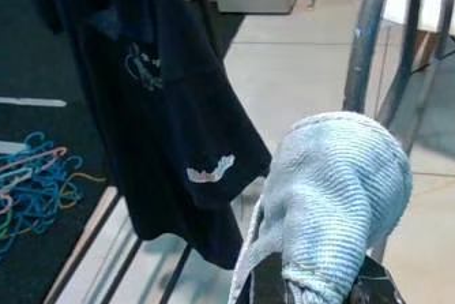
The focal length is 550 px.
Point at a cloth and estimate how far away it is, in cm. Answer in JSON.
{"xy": [184, 147], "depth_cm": 77.6}
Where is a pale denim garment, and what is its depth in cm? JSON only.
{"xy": [335, 194], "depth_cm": 9.4}
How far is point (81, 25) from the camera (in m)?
0.663
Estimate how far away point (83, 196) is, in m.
1.261
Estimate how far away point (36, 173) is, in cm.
129.8
